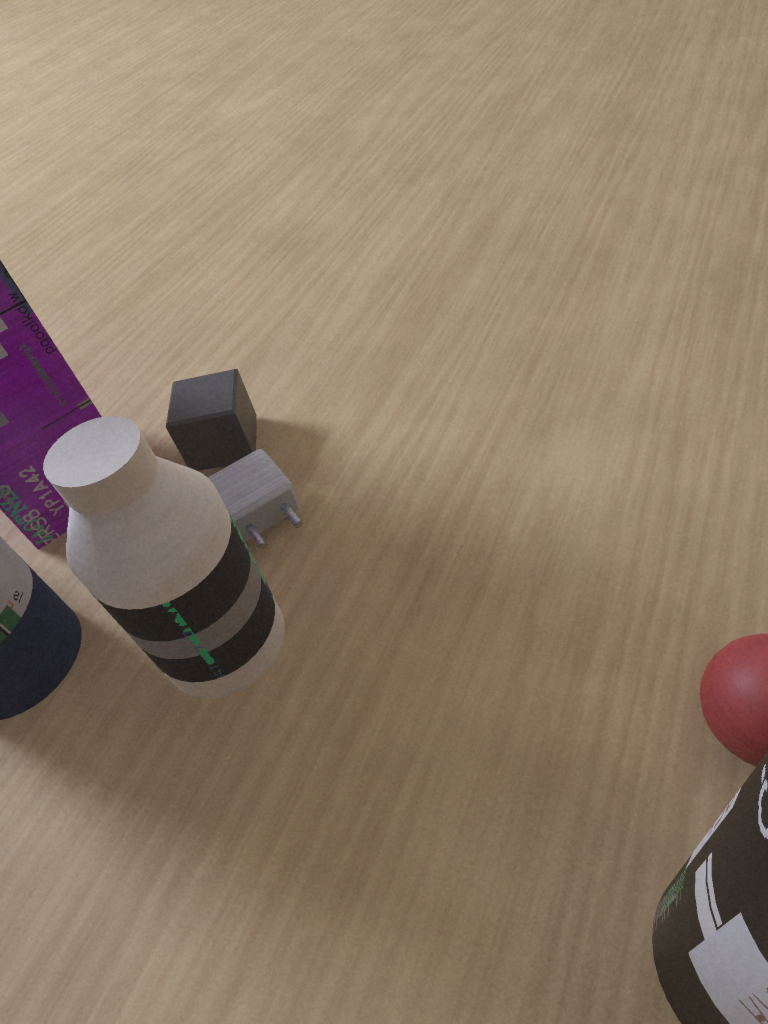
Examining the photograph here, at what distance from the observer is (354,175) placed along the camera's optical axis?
56.5 cm

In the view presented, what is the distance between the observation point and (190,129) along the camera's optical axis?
701mm

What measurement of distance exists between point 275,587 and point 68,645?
0.301ft

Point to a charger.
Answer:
(257, 495)

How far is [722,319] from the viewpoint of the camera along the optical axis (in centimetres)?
37.0

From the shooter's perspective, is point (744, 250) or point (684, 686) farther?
point (744, 250)

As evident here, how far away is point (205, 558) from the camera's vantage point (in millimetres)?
220

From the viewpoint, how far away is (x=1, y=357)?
0.283m

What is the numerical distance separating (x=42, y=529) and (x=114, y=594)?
0.151 meters

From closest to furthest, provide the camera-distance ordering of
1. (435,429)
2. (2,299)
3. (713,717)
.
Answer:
(713,717) < (2,299) < (435,429)

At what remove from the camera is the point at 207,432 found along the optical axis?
340 millimetres

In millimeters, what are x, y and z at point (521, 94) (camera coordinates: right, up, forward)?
(127, 384, 617)

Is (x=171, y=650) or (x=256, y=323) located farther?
(x=256, y=323)

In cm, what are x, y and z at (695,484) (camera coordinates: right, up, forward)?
(14.0, 1.2, 30.1)

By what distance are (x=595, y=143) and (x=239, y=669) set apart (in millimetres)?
496

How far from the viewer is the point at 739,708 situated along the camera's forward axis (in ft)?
0.664

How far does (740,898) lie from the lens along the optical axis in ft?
0.374

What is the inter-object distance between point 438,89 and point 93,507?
63.4cm
